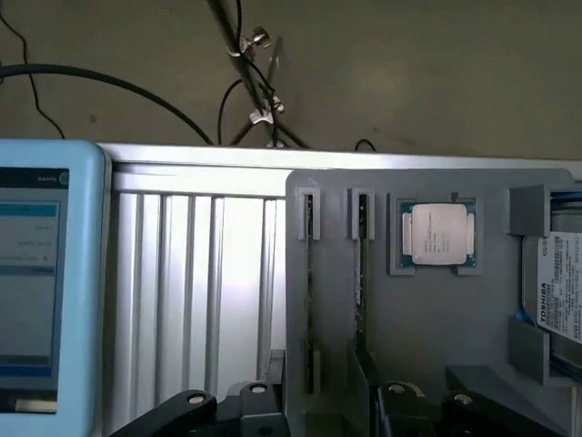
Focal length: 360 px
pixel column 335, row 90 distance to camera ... 43.6 inches
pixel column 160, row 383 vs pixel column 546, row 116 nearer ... Pixel column 160, row 383
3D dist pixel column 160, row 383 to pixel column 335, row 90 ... 40.1 inches
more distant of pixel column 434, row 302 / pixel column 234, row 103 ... Pixel column 234, row 103
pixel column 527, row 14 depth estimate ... 43.3 inches
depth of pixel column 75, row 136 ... 44.4 inches
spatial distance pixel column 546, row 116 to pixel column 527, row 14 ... 12.7 inches
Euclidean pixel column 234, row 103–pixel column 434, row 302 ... 39.2 inches
